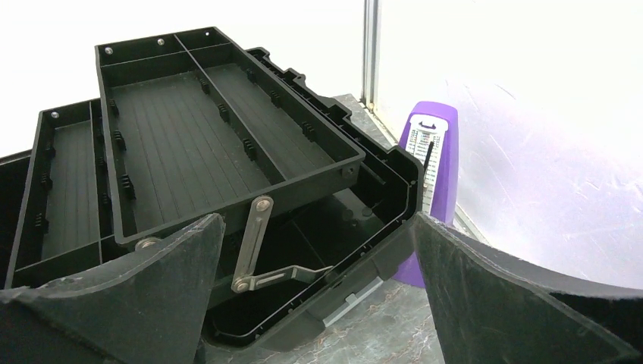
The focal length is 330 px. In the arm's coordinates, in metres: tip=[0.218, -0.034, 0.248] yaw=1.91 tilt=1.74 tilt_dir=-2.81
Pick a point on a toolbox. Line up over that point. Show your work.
Toolbox: at (206, 136)
Going straight down, the gripper lands at: (324, 275)
Offset right in the picture ≈ -0.102 m
Offset up in the picture ≈ 0.141 m
Picture right, in the arm's axes = (cos(yaw), sin(yaw)) = (cos(1.91), sin(1.91)) = (-0.333, 0.943)
Picture up, in the arm's axes = (-sin(yaw), cos(yaw)) = (-0.943, -0.333)
Move = offset right × picture right + offset up × picture up = -0.102 × (-0.333, 0.943) + 0.141 × (-0.943, -0.333) = (-0.099, -0.143) m
New position = tip + move = (0.218, -0.034) + (-0.099, -0.143) = (0.119, -0.177) m
Distance to move = √((-0.099)² + (-0.143)²) = 0.174 m
Lined up already (within 0.02 m)? 0.174 ≥ 0.02, so no
